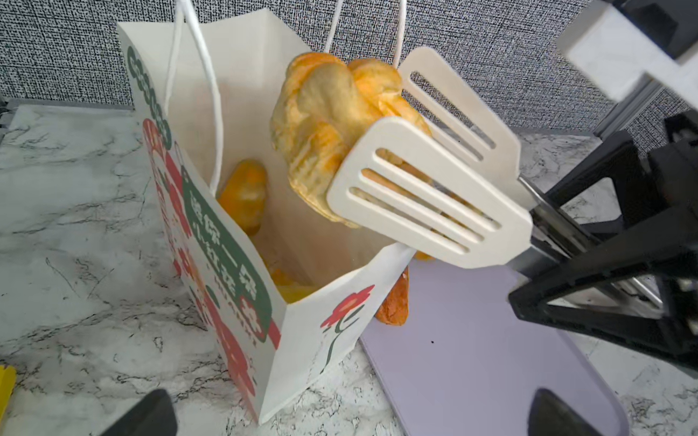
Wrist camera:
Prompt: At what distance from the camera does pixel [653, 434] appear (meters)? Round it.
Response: roughly 0.46 m

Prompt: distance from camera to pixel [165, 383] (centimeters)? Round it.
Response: roughly 36 cm

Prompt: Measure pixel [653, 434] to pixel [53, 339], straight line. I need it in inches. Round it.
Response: roughly 27 in

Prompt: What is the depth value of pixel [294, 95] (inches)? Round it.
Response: roughly 6 in

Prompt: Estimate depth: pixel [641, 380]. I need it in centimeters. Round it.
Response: roughly 49 cm

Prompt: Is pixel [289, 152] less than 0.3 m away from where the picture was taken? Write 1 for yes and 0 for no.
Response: 1

